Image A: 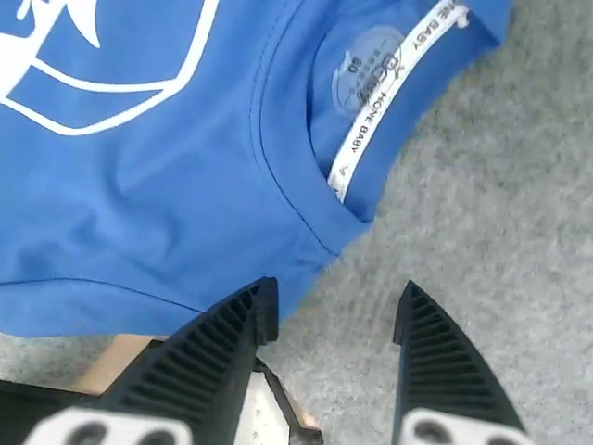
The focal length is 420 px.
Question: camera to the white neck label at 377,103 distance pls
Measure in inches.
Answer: About 7.0 inches.

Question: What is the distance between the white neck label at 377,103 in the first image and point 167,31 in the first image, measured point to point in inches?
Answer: About 3.5 inches.

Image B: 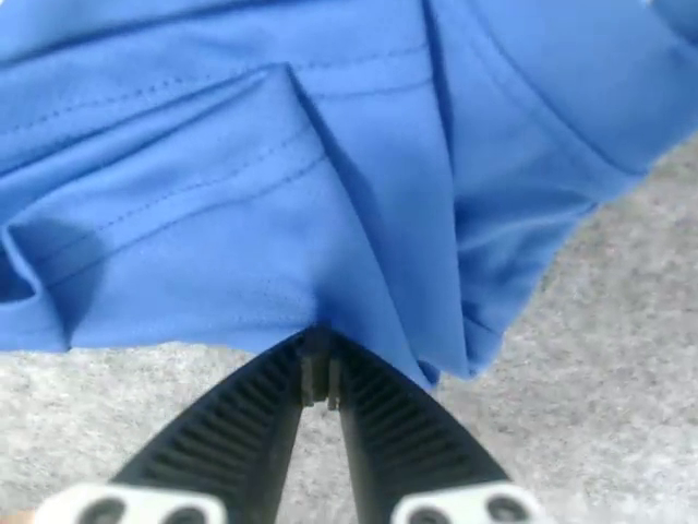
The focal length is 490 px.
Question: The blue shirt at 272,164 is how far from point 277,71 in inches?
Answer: About 0.8 inches.

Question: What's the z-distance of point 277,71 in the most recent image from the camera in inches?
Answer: About 4.0 inches.

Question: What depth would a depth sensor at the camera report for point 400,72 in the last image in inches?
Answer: About 4.0 inches.

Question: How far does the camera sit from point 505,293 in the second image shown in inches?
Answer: About 4.7 inches.

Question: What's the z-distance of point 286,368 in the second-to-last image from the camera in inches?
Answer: About 9.4 inches.

